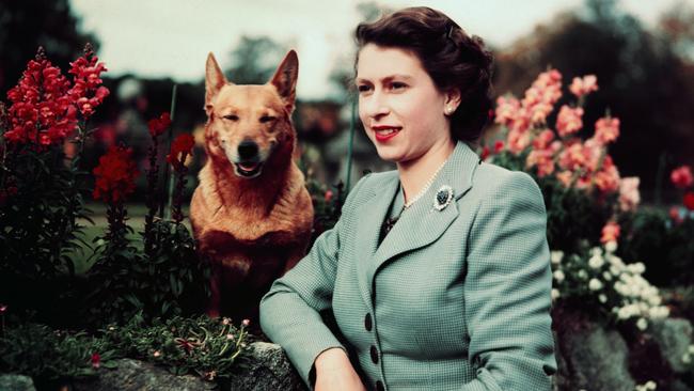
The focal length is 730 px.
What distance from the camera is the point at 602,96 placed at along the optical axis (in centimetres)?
3384

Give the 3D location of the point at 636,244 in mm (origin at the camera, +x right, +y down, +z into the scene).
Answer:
(3070, 515, 7742)

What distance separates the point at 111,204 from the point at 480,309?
1686 mm

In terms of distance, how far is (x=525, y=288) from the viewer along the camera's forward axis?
8.06 ft

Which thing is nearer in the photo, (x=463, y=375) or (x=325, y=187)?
(x=463, y=375)

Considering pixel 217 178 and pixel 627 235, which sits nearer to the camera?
pixel 217 178

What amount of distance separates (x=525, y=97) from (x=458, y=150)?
13.9 feet

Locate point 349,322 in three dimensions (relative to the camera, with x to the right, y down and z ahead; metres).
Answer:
(0.01, 0.50, 2.87)

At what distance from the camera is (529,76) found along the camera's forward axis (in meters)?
34.1

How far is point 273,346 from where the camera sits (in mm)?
3010

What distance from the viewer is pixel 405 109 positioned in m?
2.71

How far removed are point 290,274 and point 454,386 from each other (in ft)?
2.89

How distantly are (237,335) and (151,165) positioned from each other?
0.84 metres

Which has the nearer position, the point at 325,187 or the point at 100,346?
the point at 100,346

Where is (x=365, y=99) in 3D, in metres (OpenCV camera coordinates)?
(0.07, -0.37, 2.81)

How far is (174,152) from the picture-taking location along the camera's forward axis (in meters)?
3.18

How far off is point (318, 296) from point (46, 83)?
1.49m

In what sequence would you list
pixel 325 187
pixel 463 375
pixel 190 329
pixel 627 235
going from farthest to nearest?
pixel 627 235 > pixel 325 187 > pixel 190 329 > pixel 463 375

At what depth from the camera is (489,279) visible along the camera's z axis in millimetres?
2482

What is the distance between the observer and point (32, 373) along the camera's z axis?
2449 millimetres

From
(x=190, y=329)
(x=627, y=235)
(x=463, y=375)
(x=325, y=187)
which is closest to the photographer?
(x=463, y=375)

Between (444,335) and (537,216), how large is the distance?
0.54 meters

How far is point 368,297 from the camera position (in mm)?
2752
